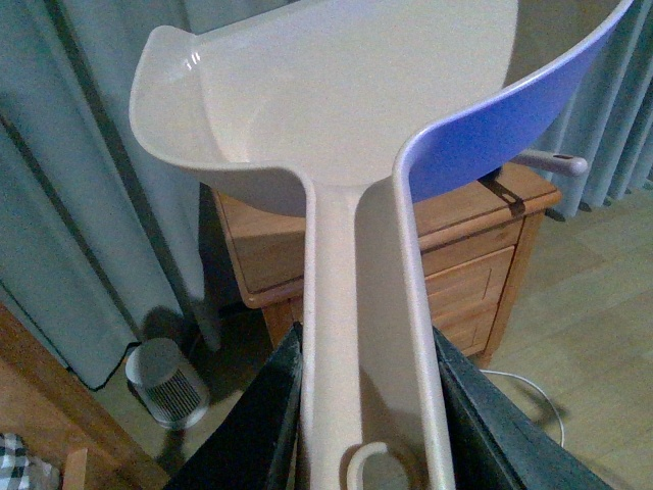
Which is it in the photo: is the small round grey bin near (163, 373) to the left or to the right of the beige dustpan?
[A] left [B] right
A
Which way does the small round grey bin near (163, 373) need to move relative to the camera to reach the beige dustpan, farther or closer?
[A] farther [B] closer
B
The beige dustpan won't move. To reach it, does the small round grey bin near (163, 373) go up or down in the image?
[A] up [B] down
A
